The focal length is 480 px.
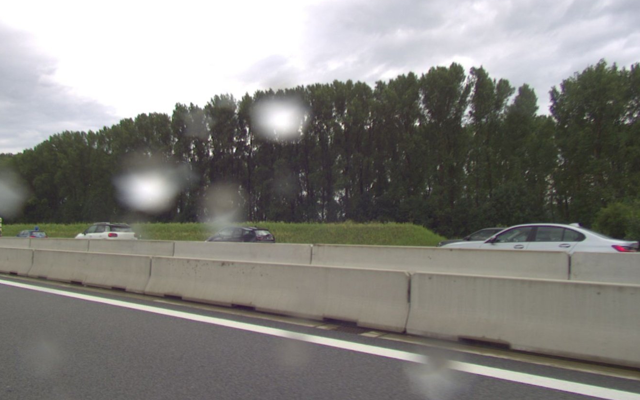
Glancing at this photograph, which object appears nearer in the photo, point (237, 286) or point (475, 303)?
point (475, 303)

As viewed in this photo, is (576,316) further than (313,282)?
No

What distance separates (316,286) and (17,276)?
11.7 meters

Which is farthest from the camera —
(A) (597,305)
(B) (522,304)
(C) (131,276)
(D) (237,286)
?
(C) (131,276)

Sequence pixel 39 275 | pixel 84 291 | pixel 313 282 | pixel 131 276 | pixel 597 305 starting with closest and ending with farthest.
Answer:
pixel 597 305
pixel 313 282
pixel 131 276
pixel 84 291
pixel 39 275

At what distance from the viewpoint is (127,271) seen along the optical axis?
10.6 metres

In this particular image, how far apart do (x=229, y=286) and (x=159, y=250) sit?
9.30 meters

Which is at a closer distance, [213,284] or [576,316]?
[576,316]

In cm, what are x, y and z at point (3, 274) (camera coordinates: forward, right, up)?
(1436, -1023, -234)

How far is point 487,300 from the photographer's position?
20.3 feet

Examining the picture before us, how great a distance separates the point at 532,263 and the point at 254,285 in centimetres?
560

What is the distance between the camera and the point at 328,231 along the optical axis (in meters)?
54.6

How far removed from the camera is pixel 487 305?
6165 millimetres

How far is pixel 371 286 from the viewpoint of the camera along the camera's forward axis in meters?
7.07

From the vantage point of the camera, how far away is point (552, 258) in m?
9.86

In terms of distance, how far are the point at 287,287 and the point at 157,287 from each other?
3.43 metres

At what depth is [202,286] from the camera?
9.04 meters

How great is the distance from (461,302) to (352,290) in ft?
5.18

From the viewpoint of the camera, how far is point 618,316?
17.8 ft

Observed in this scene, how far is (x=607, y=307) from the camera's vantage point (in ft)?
18.0

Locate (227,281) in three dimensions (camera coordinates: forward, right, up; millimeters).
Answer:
(8714, -1722, -1461)

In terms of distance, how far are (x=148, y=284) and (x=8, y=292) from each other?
370 cm

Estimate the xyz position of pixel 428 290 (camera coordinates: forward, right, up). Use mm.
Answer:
(6592, 1424, -1178)
